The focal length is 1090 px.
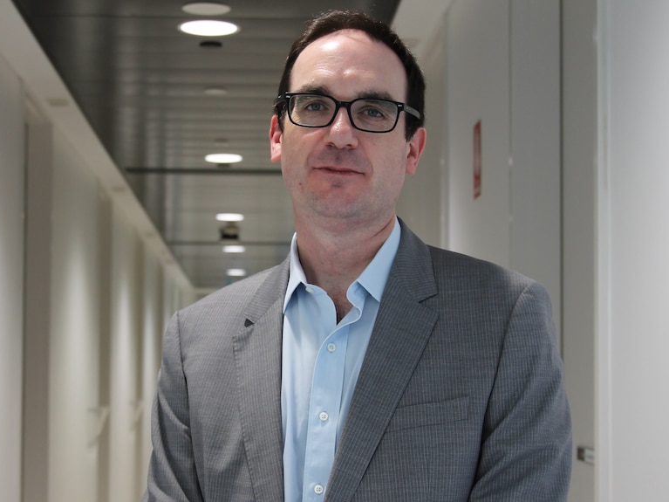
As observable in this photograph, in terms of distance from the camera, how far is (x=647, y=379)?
8.39 ft

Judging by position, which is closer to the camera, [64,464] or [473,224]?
[473,224]

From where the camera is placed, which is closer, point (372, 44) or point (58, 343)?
point (372, 44)

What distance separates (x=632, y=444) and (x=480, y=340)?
3.84ft

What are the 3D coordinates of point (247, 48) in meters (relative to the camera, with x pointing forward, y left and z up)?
(5.70, 0.46, 1.06)

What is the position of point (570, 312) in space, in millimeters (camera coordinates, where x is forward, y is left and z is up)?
(3871, -839, -220)

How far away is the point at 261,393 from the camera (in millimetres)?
1720

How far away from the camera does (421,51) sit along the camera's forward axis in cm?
604

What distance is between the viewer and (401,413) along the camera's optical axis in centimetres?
163

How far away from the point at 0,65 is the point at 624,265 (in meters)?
4.08

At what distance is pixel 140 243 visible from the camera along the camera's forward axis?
44.6ft

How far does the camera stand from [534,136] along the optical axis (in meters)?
3.99

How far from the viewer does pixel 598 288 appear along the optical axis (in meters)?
2.83

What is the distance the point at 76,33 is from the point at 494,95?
231 cm

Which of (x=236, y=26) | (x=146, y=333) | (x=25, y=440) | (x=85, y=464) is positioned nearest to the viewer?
(x=236, y=26)

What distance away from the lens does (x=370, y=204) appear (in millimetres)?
1706

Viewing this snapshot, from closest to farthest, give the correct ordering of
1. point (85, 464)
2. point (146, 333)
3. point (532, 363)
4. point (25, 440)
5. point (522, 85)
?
point (532, 363) < point (522, 85) < point (25, 440) < point (85, 464) < point (146, 333)

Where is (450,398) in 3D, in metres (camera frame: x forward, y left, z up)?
(1.62, -0.17, -0.22)

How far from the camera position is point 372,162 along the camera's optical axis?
1712 millimetres

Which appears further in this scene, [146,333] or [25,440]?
[146,333]

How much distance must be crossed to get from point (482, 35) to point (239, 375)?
9.89ft

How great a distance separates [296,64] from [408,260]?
15.2 inches

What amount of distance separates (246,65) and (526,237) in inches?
102
